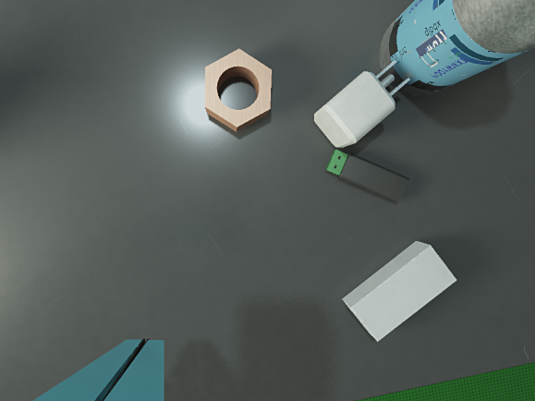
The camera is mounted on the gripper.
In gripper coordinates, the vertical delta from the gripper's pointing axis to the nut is 5 inches up.
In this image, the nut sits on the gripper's right.
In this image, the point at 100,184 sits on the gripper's left.
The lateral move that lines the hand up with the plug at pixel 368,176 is 4 inches to the right.
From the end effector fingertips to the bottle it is 7 inches.
